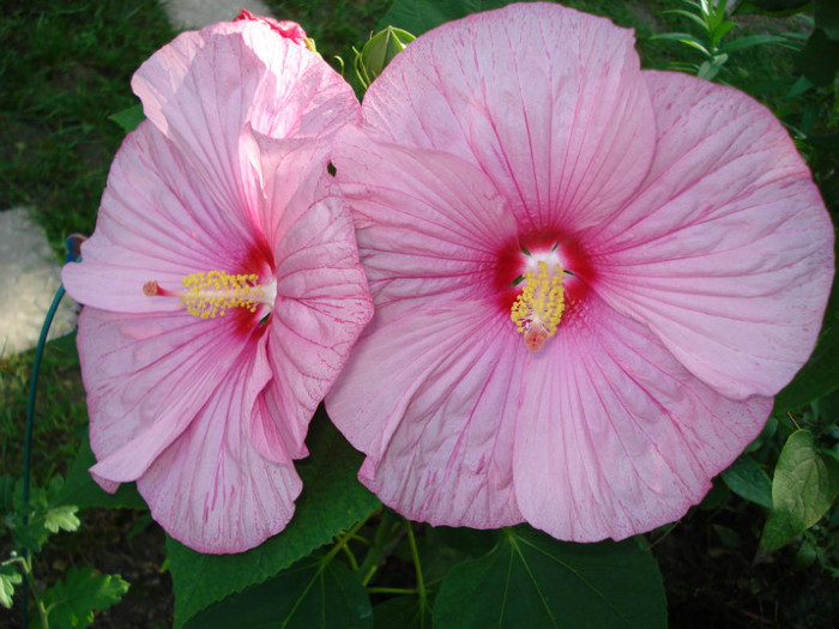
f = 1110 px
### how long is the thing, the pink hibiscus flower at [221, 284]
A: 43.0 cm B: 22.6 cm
B

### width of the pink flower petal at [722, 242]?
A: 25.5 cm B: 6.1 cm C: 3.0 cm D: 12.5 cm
D

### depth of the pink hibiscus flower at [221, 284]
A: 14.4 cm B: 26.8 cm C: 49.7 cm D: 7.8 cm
C

